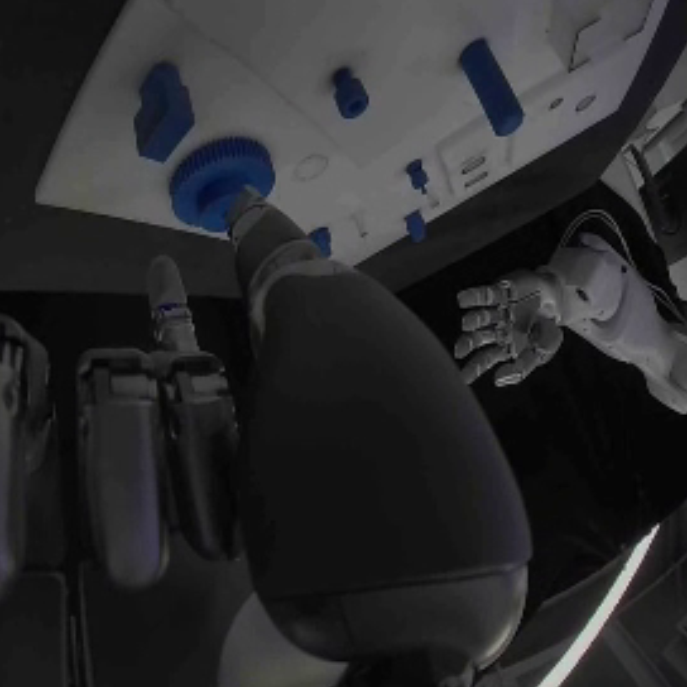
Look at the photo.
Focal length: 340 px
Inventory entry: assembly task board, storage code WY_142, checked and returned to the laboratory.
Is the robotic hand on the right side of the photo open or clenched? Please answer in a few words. It is open.
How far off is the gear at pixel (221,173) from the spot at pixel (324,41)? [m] 0.073 m.
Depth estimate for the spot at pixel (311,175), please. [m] 0.216 m.
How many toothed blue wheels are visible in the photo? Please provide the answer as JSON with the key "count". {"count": 1}
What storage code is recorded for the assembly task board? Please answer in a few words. WY_142
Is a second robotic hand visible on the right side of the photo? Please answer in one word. Yes
